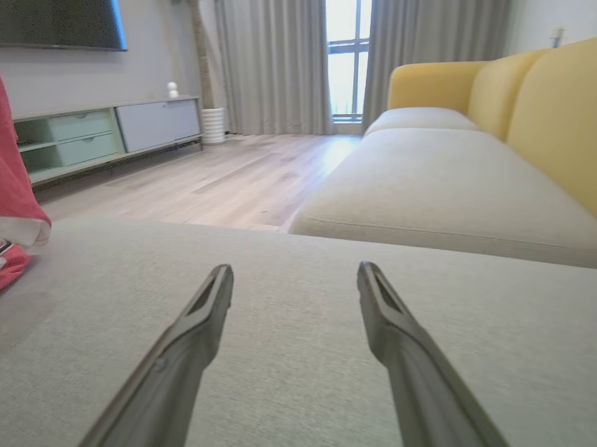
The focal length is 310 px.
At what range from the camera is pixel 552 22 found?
1808mm

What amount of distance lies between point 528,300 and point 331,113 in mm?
3657

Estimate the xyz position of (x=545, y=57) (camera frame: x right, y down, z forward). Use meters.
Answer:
(0.883, -0.596, 1.128)

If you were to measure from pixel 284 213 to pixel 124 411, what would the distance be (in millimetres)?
1450

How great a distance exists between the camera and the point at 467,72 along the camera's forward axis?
229.3cm

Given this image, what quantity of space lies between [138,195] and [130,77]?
56.20 inches

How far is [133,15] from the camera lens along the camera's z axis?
2634mm

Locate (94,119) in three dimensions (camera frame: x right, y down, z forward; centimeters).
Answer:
(-135.2, -69.0, 201.9)

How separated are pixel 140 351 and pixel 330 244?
249 mm

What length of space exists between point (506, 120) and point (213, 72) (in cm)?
307.6

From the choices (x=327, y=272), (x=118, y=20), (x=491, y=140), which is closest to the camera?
(x=327, y=272)

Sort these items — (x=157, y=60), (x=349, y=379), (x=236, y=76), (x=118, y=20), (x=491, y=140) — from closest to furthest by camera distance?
(x=349, y=379)
(x=491, y=140)
(x=118, y=20)
(x=157, y=60)
(x=236, y=76)

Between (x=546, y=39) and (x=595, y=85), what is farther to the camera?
(x=546, y=39)

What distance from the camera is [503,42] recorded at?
290.8 cm

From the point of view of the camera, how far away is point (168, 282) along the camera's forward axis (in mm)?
308

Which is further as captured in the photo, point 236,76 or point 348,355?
point 236,76

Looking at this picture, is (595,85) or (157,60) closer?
(595,85)

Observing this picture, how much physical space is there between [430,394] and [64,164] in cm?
236.4

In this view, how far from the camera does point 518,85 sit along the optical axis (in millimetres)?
1315

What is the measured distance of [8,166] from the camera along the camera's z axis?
280 millimetres

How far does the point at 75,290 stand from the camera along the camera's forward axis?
11.98 inches

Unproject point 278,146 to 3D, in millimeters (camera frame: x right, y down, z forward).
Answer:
(-204, -760, 3116)

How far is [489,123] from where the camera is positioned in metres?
1.587
